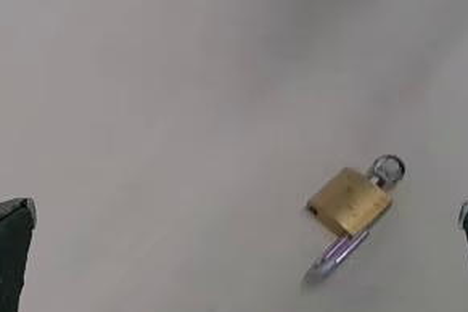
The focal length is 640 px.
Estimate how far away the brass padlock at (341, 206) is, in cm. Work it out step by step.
True size ≈ 2.4 cm
Edge pixels: (323, 188), (369, 233)
Apparent size = √((369 − 323)² + (233 − 188)²) = 64 px
Depth = focal length × true size ÷ apparent size = 640 × 2.4 ÷ 64 = 24.0 cm
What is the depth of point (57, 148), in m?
0.270
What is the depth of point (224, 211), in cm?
24.7
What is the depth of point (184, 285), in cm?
23.2
